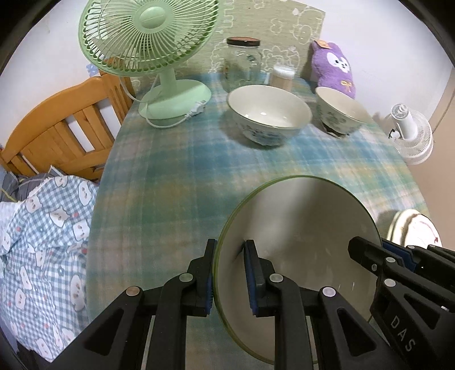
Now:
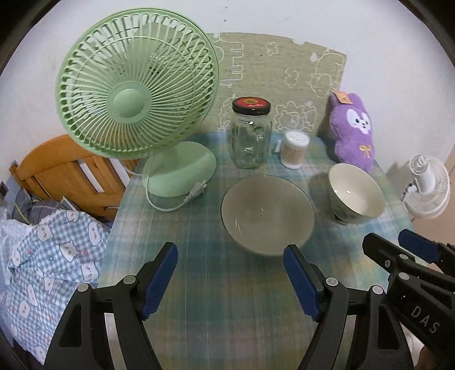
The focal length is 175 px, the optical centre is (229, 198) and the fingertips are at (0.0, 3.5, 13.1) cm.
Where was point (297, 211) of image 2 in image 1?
[295, 109]
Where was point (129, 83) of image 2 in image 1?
[154, 2]
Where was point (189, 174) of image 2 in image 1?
[188, 99]
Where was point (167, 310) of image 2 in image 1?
[175, 213]
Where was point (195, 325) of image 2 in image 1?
[208, 221]
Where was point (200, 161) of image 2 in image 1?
[197, 89]
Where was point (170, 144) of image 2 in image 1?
[181, 58]
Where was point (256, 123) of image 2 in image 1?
[248, 53]
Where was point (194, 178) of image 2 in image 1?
[193, 101]
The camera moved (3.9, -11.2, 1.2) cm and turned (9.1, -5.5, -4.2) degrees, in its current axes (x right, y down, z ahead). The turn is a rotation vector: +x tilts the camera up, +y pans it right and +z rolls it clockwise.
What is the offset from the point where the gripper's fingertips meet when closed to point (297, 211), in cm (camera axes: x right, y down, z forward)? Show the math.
In image 1: (295, 109)
Lens distortion: too large to triangulate
Depth ≈ 24.0 cm
Right of the camera ≈ 9.8 cm
Down from the camera ≈ 1.9 cm
From the fingertips = (right, down, depth) - fingertips = (9.8, 1.9, 24.0) - (0.0, 3.5, 13.1) = (9.8, -1.6, 10.9) cm
Would the fingertips close on that exact spot? no
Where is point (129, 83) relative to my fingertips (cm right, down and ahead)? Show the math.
In image 1: (154, 2)
Lens distortion: too large to triangulate
Depth ≈ 12.9 cm
Right of the camera ≈ -10.2 cm
Down from the camera ≈ -11.8 cm
From the fingertips = (right, down, depth) - fingertips = (-10.2, -11.8, 12.9) - (0.0, 3.5, 13.1) = (-10.2, -15.3, -0.2) cm
Would the fingertips close on that exact spot? no
